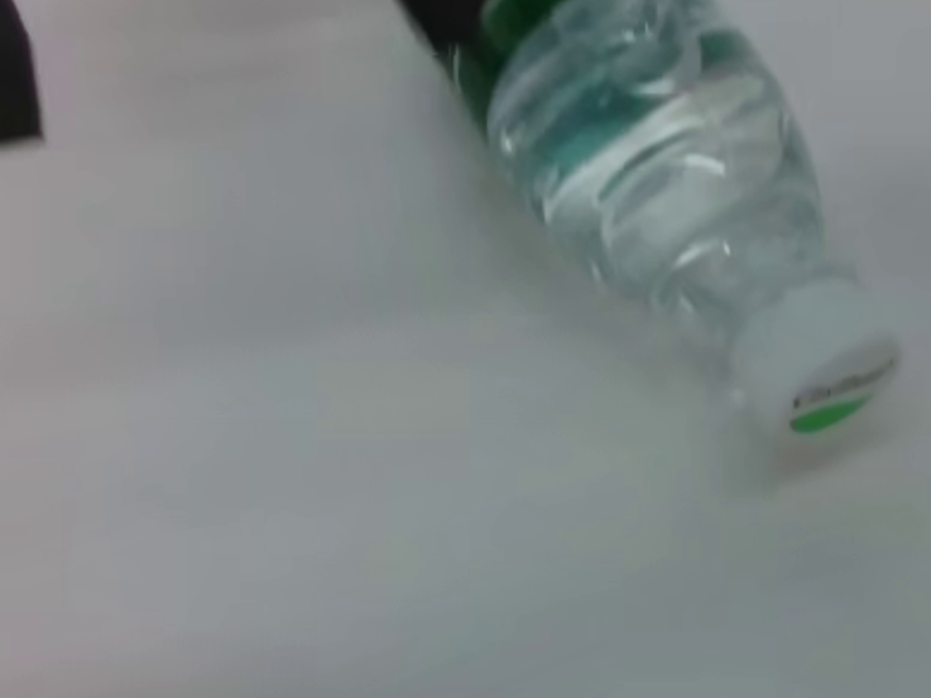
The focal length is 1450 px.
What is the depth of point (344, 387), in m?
0.324
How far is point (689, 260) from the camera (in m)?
0.287
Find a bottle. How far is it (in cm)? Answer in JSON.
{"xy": [649, 116], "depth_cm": 28.7}
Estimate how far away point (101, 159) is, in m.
0.361
